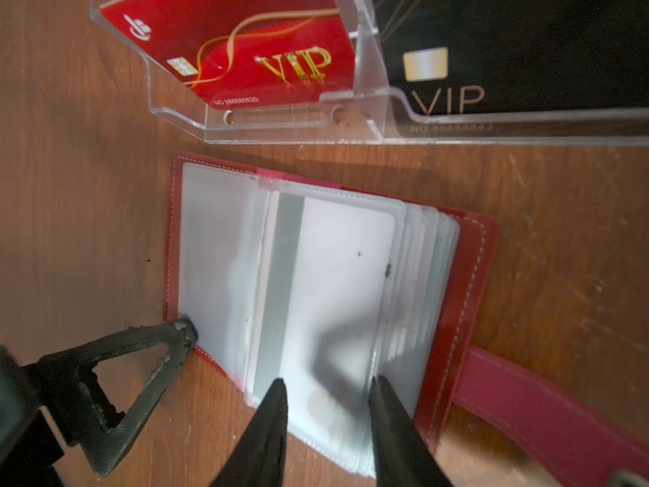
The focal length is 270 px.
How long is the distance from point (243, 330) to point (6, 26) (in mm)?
396

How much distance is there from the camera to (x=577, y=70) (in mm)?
64

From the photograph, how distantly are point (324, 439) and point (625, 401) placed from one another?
95 mm

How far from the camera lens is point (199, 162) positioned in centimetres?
15.1

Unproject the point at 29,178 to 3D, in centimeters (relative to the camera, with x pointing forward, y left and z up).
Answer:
(26.5, 28.4, 5.9)

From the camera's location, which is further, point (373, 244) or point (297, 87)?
point (297, 87)

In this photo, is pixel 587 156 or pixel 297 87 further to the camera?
pixel 297 87

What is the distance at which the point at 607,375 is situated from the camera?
8.0cm

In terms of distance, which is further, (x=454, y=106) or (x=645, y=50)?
(x=454, y=106)

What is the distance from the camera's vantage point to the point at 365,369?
94 mm

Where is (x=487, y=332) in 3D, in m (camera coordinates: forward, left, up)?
(0.094, -0.056, -0.029)

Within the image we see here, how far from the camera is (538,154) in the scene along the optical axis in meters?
0.085

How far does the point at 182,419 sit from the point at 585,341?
20.6 cm

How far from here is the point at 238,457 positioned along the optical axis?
6.3cm

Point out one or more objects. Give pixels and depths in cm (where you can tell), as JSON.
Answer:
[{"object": "sleeved white card", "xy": [347, 261], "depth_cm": 9.6}, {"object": "clear rack", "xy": [376, 122]}, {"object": "card holder", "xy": [471, 270], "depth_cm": 9.3}]

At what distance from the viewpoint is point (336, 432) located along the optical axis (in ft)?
0.334

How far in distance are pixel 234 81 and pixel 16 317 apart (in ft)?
1.220

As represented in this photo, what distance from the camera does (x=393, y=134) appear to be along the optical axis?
99mm
